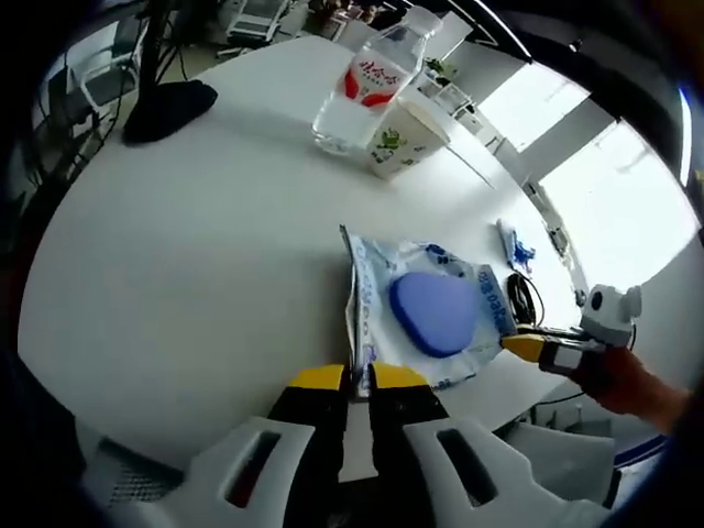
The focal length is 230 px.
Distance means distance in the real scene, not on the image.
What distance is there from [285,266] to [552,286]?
0.826 metres

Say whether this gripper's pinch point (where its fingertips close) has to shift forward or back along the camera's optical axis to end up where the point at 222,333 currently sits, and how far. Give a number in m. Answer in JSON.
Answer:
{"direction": "back", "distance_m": 0.022}

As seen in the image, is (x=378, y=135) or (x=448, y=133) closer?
(x=378, y=135)

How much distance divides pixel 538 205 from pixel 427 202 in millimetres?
2686

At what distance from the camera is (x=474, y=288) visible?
0.722ft

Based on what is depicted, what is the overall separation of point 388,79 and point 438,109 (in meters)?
0.897

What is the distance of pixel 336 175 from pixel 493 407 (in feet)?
0.944

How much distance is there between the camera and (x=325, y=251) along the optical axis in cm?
16.1

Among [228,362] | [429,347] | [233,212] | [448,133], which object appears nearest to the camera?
[228,362]

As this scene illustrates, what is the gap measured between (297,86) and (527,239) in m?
0.709

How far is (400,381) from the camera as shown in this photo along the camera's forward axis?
85 millimetres

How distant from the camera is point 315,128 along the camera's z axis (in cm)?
20.3

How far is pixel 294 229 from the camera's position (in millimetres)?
156

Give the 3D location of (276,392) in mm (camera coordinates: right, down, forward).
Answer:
(-43, 68, 103)

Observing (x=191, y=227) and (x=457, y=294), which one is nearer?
(x=191, y=227)

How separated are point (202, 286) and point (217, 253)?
22 mm

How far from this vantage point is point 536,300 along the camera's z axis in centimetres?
38.8

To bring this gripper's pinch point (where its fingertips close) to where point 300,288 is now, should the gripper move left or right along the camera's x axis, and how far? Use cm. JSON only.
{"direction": "left", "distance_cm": 3.3}

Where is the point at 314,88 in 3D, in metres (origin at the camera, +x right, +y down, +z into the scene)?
(-0.071, -0.273, 0.287)

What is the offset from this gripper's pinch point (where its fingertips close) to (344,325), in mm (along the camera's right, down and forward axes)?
(-6, -11, 19)

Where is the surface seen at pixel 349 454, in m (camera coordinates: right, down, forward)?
(-0.006, 0.113, 0.102)

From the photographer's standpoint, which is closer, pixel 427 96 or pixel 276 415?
pixel 276 415

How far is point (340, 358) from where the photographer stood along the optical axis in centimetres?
13.2

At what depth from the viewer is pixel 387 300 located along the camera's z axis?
0.529ft

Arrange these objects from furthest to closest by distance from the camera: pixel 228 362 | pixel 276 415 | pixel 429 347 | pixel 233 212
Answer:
pixel 429 347
pixel 233 212
pixel 228 362
pixel 276 415

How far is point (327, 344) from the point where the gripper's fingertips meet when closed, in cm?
1.8

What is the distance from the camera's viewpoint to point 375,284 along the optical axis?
0.163m
